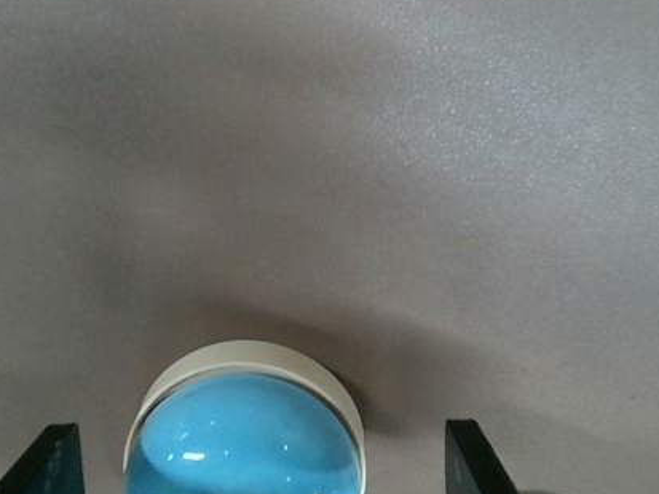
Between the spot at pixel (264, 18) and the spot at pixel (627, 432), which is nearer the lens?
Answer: spot at pixel (264, 18)
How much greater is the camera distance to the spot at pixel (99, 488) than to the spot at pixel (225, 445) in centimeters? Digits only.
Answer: 3.8
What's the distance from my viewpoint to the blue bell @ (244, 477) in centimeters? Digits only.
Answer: 13.8
